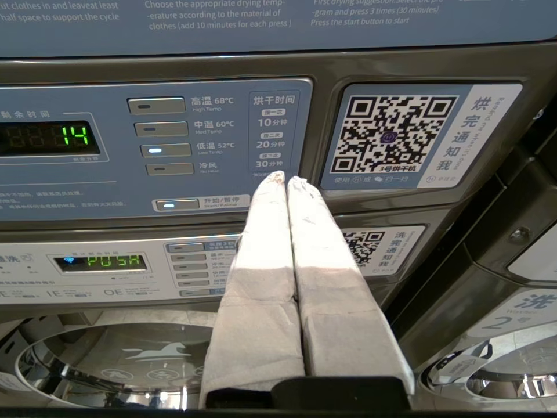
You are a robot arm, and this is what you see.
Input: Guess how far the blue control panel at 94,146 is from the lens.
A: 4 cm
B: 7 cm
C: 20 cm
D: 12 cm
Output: C: 20 cm
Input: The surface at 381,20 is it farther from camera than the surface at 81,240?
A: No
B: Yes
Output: A: No
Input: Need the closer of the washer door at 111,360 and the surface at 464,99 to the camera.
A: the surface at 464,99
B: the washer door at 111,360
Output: A: the surface at 464,99
